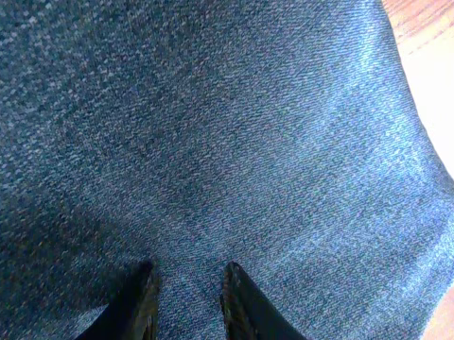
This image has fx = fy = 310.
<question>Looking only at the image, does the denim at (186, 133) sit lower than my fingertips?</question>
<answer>no</answer>
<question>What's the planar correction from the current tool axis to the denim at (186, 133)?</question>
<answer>1 millimeter to the left, 44 millimeters up</answer>
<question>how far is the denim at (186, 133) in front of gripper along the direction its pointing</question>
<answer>10 millimeters</answer>
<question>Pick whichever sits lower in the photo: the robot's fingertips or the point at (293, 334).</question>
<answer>the point at (293, 334)</answer>
